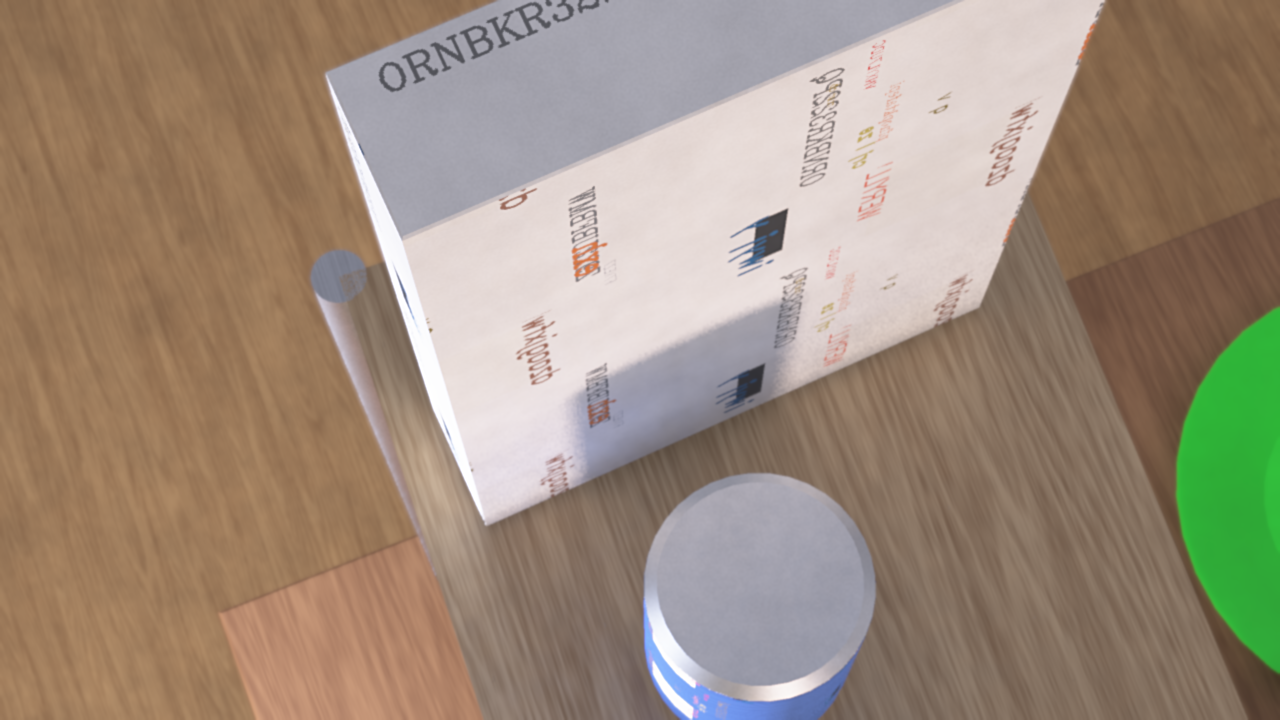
| camera-nearest of the can @ <756, 601> and the box @ <687, 204> | The box |
| pixel <461, 188> compared to pixel <819, 713>, nearer | Pixel <461, 188> |
| line length the box @ <687, 204> to the can @ <756, 601> | 16.5 centimeters |
